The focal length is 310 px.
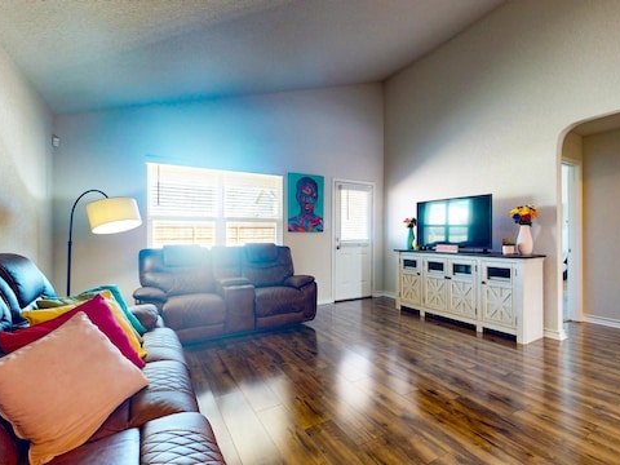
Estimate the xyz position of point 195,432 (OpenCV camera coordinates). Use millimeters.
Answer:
(-395, 696, 1115)

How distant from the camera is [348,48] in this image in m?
3.88

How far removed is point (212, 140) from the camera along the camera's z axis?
4.26 m

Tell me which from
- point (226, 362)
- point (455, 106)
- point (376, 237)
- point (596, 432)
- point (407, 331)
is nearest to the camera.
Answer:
point (596, 432)

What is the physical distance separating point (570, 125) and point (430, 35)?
7.10ft

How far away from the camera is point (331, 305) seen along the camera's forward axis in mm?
4926

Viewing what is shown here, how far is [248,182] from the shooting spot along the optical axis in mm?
4579

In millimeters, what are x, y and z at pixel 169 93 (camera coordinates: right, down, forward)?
(-1581, -1578, 3653)

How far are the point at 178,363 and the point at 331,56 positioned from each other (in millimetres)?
3782

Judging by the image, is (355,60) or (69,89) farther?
(355,60)

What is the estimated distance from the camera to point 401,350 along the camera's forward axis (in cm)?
295

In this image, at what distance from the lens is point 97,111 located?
3.70 meters

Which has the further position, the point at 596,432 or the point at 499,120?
the point at 499,120

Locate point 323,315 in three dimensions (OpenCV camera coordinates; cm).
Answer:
(20, 115, 430)

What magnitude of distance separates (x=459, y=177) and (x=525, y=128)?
953mm

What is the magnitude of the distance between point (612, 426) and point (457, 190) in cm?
306

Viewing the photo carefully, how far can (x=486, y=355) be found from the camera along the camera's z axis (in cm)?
280

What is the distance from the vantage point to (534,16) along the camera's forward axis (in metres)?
3.40

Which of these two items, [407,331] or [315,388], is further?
[407,331]

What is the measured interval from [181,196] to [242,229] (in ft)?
2.95

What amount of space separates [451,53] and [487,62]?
0.67m

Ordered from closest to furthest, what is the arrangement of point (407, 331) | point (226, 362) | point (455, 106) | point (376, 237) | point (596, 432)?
point (596, 432) → point (226, 362) → point (407, 331) → point (455, 106) → point (376, 237)

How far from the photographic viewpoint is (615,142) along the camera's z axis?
364 centimetres
